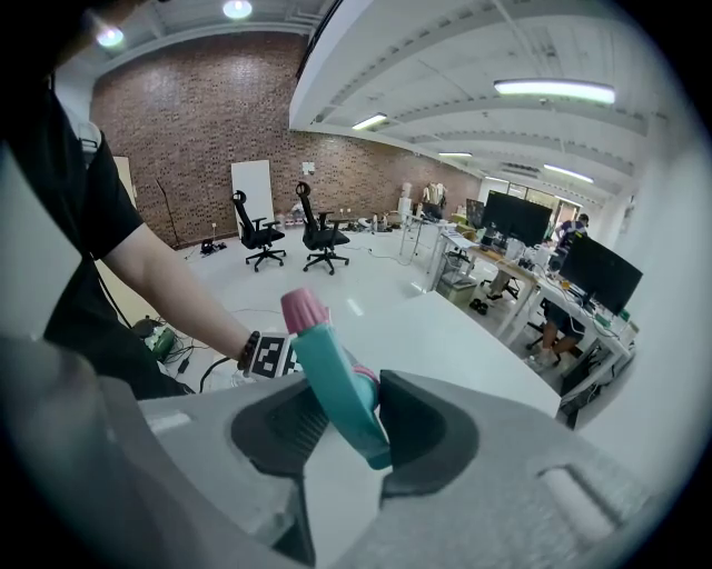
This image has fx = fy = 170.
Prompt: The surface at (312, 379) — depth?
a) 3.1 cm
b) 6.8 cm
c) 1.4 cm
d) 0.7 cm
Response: b

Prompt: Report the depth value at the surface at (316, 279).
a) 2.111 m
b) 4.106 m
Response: a

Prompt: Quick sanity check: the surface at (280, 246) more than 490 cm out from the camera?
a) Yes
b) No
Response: b

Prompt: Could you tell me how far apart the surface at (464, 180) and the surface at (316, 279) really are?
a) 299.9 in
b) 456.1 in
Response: a

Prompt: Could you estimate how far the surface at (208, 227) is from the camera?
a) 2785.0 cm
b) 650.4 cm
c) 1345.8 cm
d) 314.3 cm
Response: d

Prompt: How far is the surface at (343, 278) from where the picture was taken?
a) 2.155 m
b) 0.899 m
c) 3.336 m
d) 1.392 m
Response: a

